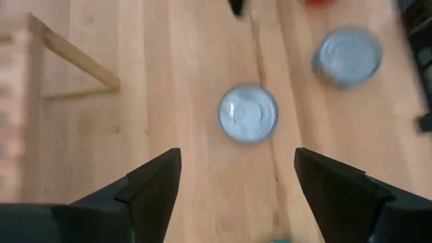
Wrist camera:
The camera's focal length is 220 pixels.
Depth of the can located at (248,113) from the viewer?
312mm.
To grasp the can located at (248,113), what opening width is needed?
83mm.
